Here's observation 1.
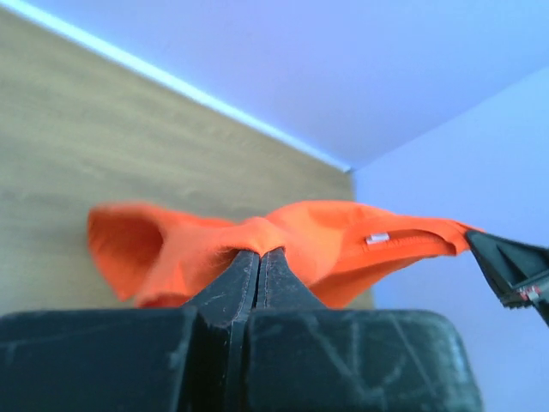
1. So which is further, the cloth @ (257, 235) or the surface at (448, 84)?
the surface at (448, 84)
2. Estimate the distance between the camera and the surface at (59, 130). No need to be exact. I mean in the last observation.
approx. 51 cm
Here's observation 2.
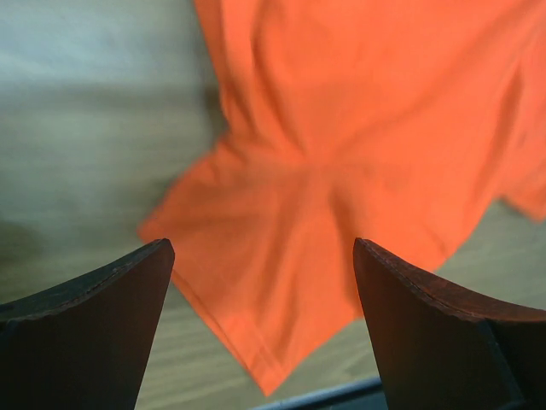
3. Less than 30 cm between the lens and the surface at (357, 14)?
yes
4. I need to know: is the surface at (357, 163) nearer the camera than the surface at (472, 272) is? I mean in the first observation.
no
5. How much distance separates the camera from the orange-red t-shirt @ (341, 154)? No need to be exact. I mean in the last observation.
approx. 21 cm
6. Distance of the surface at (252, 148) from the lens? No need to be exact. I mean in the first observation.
approx. 79 cm
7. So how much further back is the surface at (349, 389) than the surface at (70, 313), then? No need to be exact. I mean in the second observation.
approx. 20 cm
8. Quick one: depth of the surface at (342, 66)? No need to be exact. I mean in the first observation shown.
approx. 70 cm
